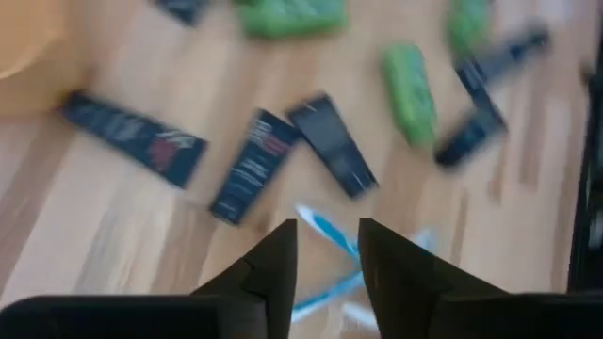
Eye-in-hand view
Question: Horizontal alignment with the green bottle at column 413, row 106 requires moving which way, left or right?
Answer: Looks like right.

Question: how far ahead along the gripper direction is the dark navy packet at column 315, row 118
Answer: Looks like 19.2 centimeters.

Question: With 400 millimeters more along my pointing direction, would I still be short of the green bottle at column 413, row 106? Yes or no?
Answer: no

